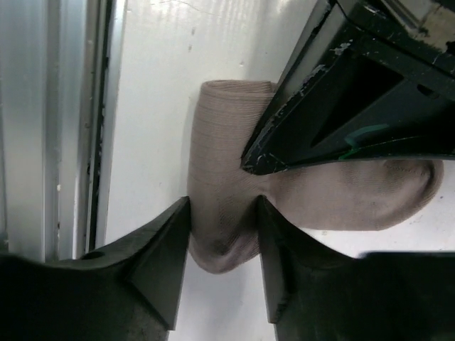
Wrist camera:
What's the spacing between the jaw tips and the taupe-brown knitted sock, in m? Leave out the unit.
0.080

